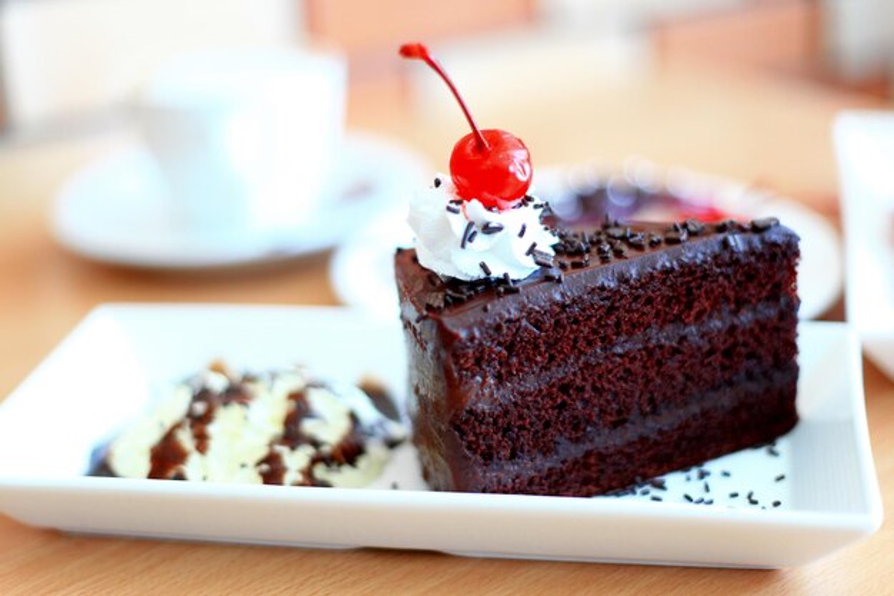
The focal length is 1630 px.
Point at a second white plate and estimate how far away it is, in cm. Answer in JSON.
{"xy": [160, 240], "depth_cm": 57.6}
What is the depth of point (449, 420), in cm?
41.2
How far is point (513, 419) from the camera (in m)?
0.421
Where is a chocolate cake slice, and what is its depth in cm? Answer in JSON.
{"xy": [604, 356], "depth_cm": 42.9}
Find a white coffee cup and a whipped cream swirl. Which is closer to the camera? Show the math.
White coffee cup: pixel (244, 135), depth ~ 57.4 cm
Whipped cream swirl: pixel (476, 235), depth ~ 41.1 cm
Depths: 41.1 < 57.4
Closer: whipped cream swirl
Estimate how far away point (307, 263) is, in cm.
57.9
